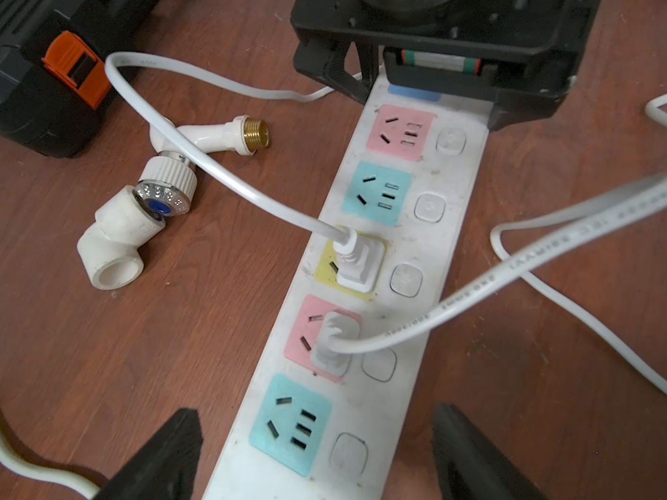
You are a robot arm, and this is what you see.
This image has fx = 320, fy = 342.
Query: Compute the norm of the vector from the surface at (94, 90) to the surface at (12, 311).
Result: approx. 18.8 cm
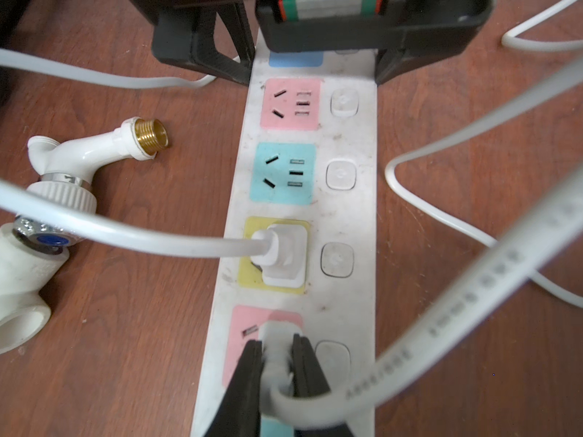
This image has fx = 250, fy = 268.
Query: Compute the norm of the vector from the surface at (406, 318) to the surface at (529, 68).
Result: approx. 17.4 cm
